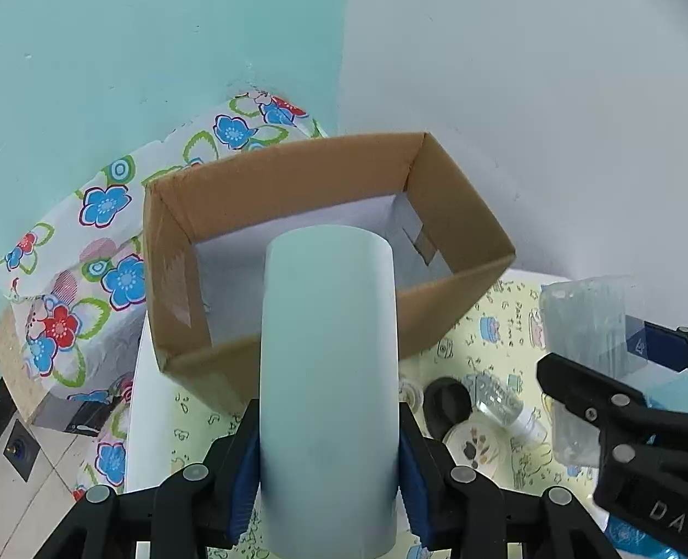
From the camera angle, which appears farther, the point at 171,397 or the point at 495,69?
the point at 495,69

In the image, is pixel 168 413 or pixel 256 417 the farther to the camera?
pixel 168 413

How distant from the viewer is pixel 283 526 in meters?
0.083

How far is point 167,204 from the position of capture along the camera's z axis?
215mm

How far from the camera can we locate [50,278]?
313 mm

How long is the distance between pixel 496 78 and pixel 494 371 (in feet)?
1.204

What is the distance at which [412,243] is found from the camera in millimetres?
319

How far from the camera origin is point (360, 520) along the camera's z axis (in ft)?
0.270

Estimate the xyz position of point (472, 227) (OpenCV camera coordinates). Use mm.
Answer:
(101, -42, 252)

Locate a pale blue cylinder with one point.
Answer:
(329, 376)

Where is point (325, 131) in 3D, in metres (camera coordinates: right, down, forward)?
(-0.026, -0.236, 0.500)

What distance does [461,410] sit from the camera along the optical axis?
0.298 metres

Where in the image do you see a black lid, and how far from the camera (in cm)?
(445, 401), 29.9 cm

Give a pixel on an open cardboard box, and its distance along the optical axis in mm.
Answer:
[456,200], 260 mm

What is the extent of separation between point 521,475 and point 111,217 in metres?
0.590

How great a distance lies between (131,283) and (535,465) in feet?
1.730

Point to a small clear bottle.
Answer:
[505, 404]

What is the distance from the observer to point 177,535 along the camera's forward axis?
0.047m

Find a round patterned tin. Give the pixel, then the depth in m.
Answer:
(474,440), 0.287 m

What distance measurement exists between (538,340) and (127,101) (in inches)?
24.93

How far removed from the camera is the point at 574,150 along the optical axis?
32.8 centimetres

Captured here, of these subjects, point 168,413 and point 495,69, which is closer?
point 168,413
